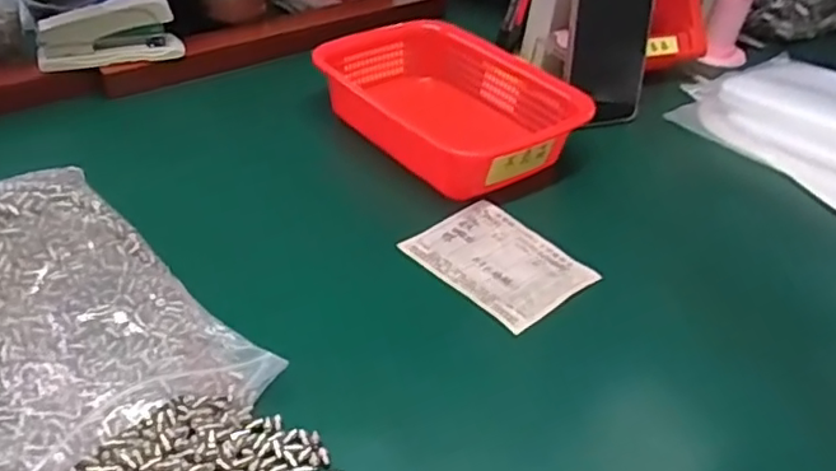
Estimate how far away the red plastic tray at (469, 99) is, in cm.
62.0
